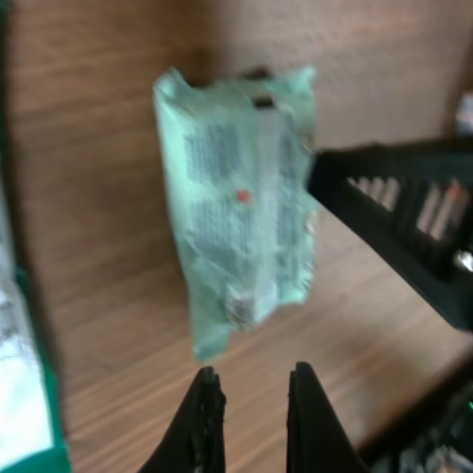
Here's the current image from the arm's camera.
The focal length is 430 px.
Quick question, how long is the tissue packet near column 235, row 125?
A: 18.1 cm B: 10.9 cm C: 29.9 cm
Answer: B
